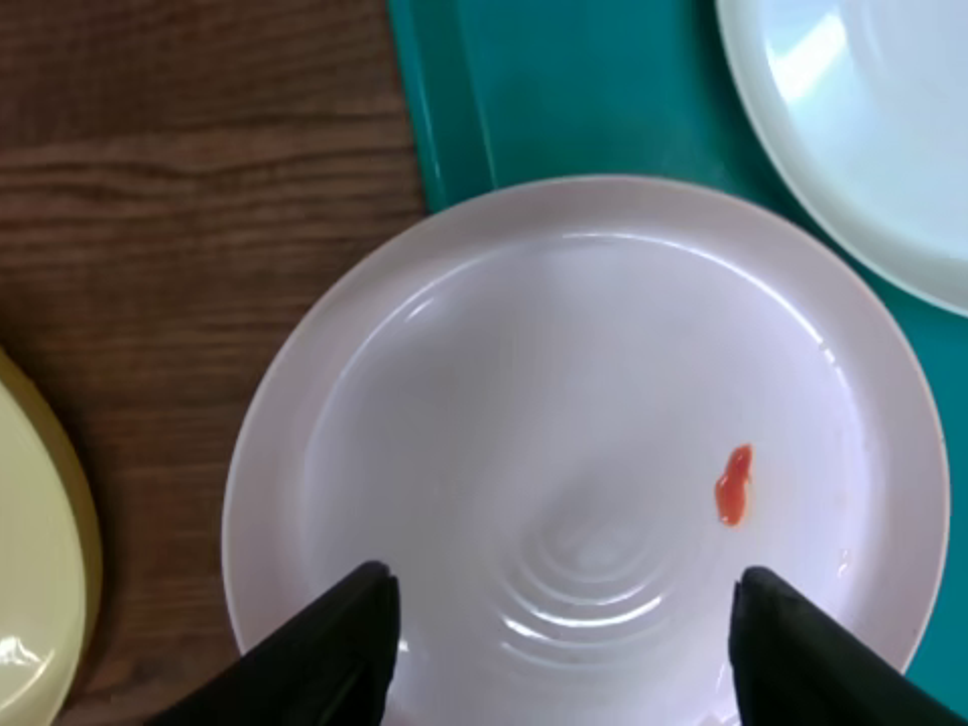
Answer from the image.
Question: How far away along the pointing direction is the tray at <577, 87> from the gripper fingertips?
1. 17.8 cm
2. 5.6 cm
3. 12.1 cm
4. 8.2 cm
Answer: 3.

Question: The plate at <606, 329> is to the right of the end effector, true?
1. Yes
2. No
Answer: 1.

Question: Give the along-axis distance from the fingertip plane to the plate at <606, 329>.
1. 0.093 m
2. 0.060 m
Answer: 1.

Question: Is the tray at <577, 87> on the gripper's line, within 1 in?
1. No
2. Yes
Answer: 1.

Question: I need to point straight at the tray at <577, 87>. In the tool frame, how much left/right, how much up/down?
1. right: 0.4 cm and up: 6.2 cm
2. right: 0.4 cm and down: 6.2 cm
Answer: 1.

